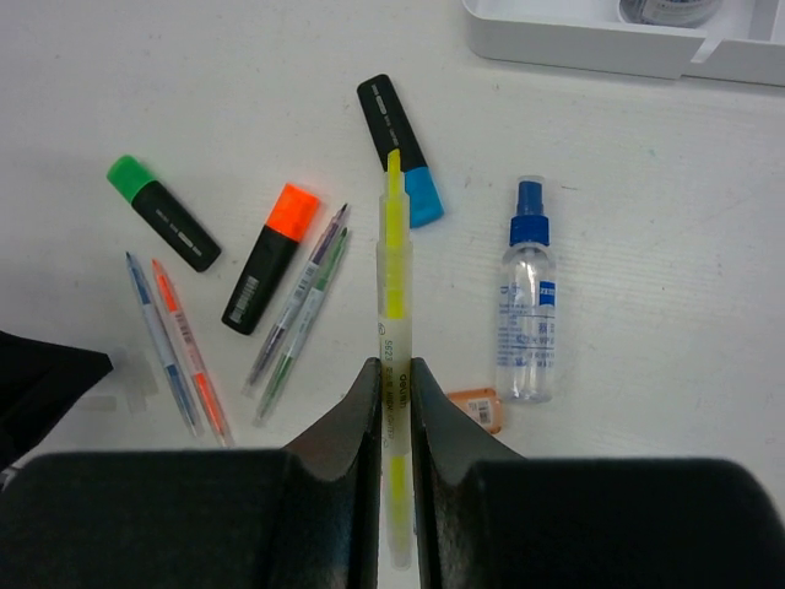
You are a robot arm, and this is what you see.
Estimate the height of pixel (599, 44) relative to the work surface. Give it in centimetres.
Its height is 2.8 centimetres.

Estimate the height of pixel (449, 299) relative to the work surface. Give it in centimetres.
It's 0.0 centimetres up.

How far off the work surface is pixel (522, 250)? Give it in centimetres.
Its height is 2.4 centimetres.

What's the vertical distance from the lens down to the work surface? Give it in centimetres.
The camera is at 30.4 centimetres.

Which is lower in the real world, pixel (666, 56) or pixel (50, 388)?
Pixel (666, 56) is lower.

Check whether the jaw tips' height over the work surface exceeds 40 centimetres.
no

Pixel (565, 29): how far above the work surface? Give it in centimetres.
It's 3.7 centimetres up.

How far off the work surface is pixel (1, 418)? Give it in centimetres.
It's 9.3 centimetres up.

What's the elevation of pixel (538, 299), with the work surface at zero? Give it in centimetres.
It's 2.8 centimetres up.

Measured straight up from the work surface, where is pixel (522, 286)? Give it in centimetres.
Its height is 2.6 centimetres.

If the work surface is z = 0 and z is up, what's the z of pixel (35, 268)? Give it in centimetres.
Its height is 0.0 centimetres.

